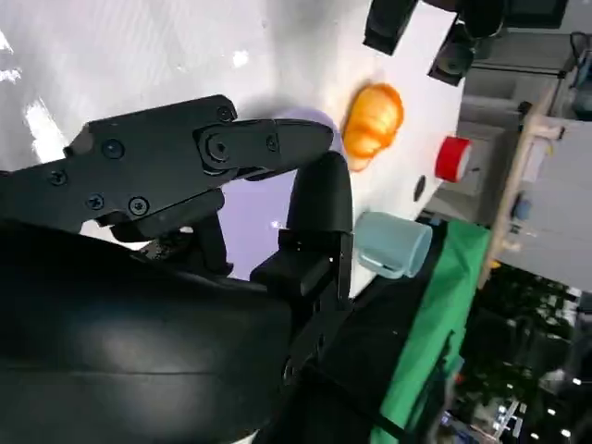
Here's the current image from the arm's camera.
Operator: How far is point (342, 358) located from point (366, 173), in cm? Number only.
Robot: 57.8
Operator: Point (366, 173) — depth, in cm? Number only.
Robot: 51.3
Operator: What's the z-distance of point (571, 124) from the camera, in cm? Number only.
Robot: 190.4
Operator: Range to point (510, 72), in cm? Number only.
Robot: 190.6
